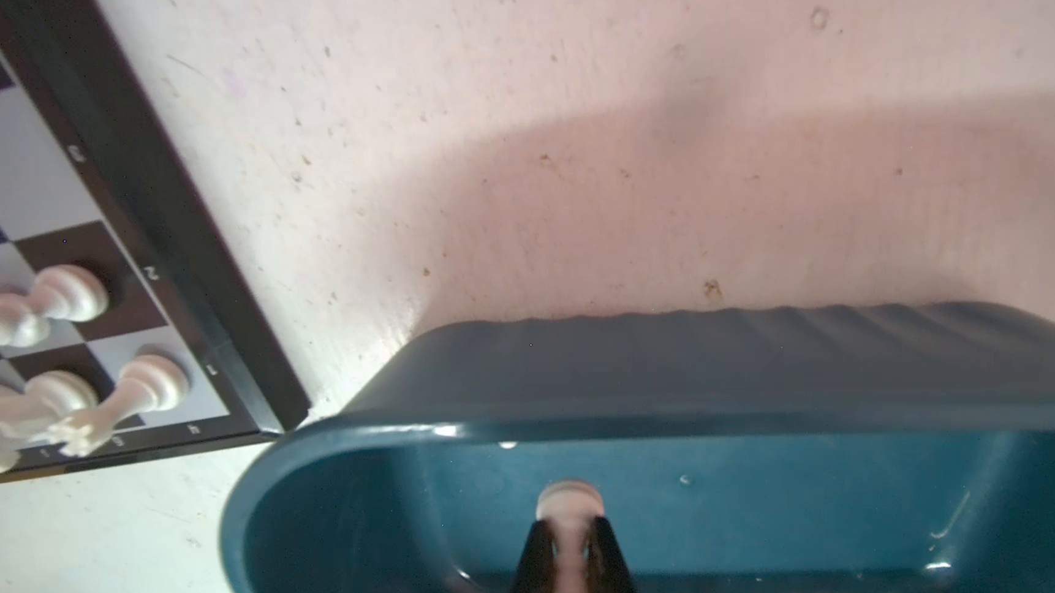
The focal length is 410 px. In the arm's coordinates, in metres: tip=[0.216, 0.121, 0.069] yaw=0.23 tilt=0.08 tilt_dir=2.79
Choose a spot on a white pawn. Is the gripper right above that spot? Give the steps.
White pawn: pixel (83, 304)
Going straight down, the gripper lands at: (572, 387)
Gap right in the picture ≈ -0.140 m
Gap up in the picture ≈ 0.037 m
Picture right, in the arm's axes = (cos(yaw), sin(yaw)) = (cos(0.23), sin(0.23)) = (0.974, 0.228)
Picture up, in the arm's axes = (-sin(yaw), cos(yaw)) = (-0.228, 0.974)
Move = gap right × picture right + gap up × picture up = -0.140 × (0.974, 0.228) + 0.037 × (-0.228, 0.974) = (-0.145, 0.004) m
Target = tip + move = (0.216, 0.121) + (-0.145, 0.004) = (0.071, 0.125) m
Length of the move = √((-0.145)² + 0.004²) = 0.145 m
Lined up (within 0.02 m)? 0.145 ≥ 0.02, so no
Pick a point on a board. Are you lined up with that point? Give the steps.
Board: pixel (132, 227)
Going straight down, the gripper lands at: (572, 387)
Gap right in the picture ≈ -0.121 m
Gap up in the picture ≈ 0.057 m
Picture right, in the arm's axes = (cos(yaw), sin(yaw)) = (cos(0.23), sin(0.23)) = (0.974, 0.228)
Picture up, in the arm's axes = (-sin(yaw), cos(yaw)) = (-0.228, 0.974)
Move = gap right × picture right + gap up × picture up = -0.121 × (0.974, 0.228) + 0.057 × (-0.228, 0.974) = (-0.131, 0.028) m
Target = tip + move = (0.216, 0.121) + (-0.131, 0.028) = (0.085, 0.149) m
Length of the move = √((-0.131)² + 0.028²) = 0.134 m
Lined up (within 0.02 m)? 0.134 ≥ 0.02, so no
